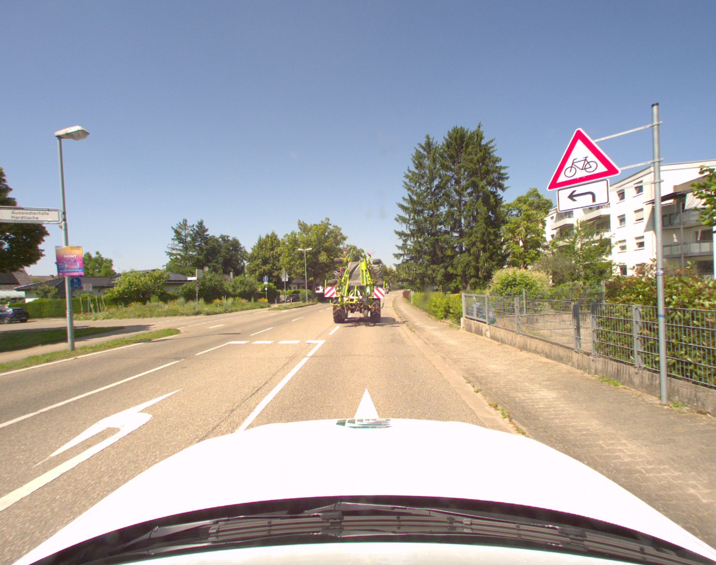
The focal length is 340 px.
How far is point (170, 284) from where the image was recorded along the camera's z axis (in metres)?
47.7

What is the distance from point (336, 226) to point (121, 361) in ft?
131

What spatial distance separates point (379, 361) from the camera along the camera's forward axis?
731cm

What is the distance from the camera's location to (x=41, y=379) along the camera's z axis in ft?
20.4

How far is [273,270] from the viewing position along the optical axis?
58.2 meters

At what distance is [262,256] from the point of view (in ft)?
190

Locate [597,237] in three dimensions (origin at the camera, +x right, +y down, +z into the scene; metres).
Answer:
(28.97, -5.31, 40.68)

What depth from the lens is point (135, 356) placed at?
8430mm

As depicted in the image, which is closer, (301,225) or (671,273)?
(671,273)

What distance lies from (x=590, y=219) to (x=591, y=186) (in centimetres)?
4626

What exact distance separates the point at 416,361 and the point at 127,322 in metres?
20.9

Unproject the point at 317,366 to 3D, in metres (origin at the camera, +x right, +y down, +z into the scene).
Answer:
(-0.86, 1.74, 6.95)

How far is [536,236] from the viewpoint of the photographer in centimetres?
4198

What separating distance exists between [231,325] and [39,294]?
40.4 metres

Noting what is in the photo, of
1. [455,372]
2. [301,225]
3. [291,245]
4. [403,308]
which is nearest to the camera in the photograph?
[455,372]

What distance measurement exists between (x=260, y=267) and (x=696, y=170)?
5803 centimetres

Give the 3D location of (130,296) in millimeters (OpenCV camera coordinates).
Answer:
(-25811, 1620, 38162)

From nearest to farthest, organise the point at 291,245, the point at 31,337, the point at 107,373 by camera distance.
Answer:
the point at 107,373, the point at 31,337, the point at 291,245

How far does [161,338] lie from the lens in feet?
39.9

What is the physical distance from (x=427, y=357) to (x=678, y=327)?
447 cm

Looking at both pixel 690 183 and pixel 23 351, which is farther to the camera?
pixel 23 351

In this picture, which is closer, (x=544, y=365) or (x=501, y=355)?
(x=544, y=365)

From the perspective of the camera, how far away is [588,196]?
14.8 feet
